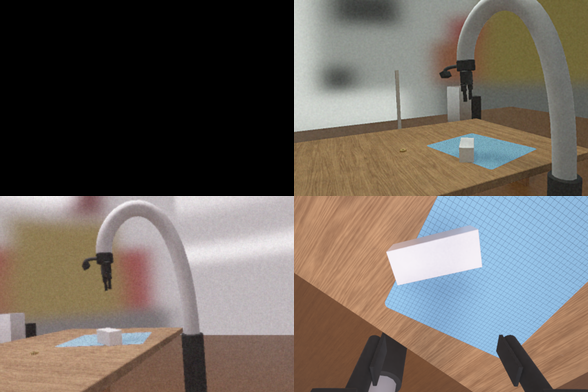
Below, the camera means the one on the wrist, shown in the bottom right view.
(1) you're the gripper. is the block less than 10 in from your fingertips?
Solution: Yes
